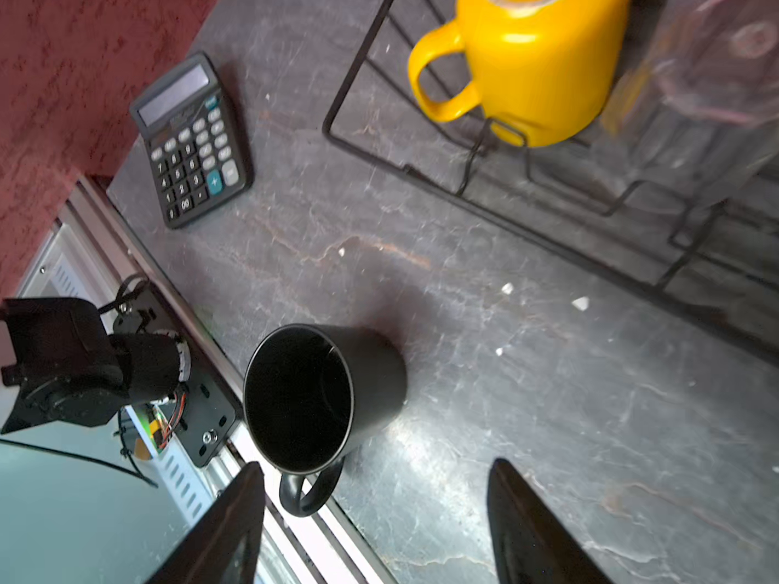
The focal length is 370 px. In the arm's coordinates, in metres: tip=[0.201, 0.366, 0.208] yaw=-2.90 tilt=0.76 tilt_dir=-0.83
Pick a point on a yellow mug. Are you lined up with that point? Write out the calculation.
Yellow mug: pixel (536, 29)
Spot straight below the gripper: (483, 400)
Offset right in the picture ≈ 0.048 m
Offset up in the picture ≈ 0.166 m
Picture right, in the arm's axes = (cos(yaw), sin(yaw)) = (cos(-2.90), sin(-2.90)) = (-0.971, -0.239)
Picture up, in the arm's axes = (-sin(yaw), cos(yaw)) = (0.239, -0.971)
Move = offset right * picture right + offset up * picture up = 0.048 * (-0.971, -0.239) + 0.166 * (0.239, -0.971) = (-0.007, -0.173) m
Goal = tip + move = (0.201, 0.366) + (-0.007, -0.173) = (0.194, 0.193) m
Length of the move = sqrt((-0.007)^2 + (-0.173)^2) = 0.173 m
Lined up (within 0.02 m)? 0.173 >= 0.02, so no
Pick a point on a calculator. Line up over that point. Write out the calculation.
Calculator: pixel (185, 116)
Spot straight below the gripper: (483, 400)
Offset right in the picture ≈ -0.295 m
Offset up in the picture ≈ 0.262 m
Picture right, in the arm's axes = (cos(yaw), sin(yaw)) = (cos(-2.90), sin(-2.90)) = (-0.971, -0.239)
Picture up, in the arm's axes = (-sin(yaw), cos(yaw)) = (0.239, -0.971)
Move = offset right * picture right + offset up * picture up = -0.295 * (-0.971, -0.239) + 0.262 * (0.239, -0.971) = (0.349, -0.184) m
Goal = tip + move = (0.201, 0.366) + (0.349, -0.184) = (0.550, 0.182) m
Length of the move = sqrt(0.349^2 + (-0.184)^2) = 0.395 m
Already lined up (within 0.02 m)? 0.395 >= 0.02, so no
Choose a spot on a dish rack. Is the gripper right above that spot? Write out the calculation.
Dish rack: pixel (733, 264)
Spot straight below the gripper: (483, 400)
Offset right in the picture ≈ 0.150 m
Offset up in the picture ≈ 0.082 m
Picture right, in the arm's axes = (cos(yaw), sin(yaw)) = (cos(-2.90), sin(-2.90)) = (-0.971, -0.239)
Picture up, in the arm's axes = (-sin(yaw), cos(yaw)) = (0.239, -0.971)
Move = offset right * picture right + offset up * picture up = 0.150 * (-0.971, -0.239) + 0.082 * (0.239, -0.971) = (-0.126, -0.115) m
Goal = tip + move = (0.201, 0.366) + (-0.126, -0.115) = (0.075, 0.251) m
Length of the move = sqrt((-0.126)^2 + (-0.115)^2) = 0.171 m
Lined up (within 0.02 m)? 0.171 >= 0.02, so no
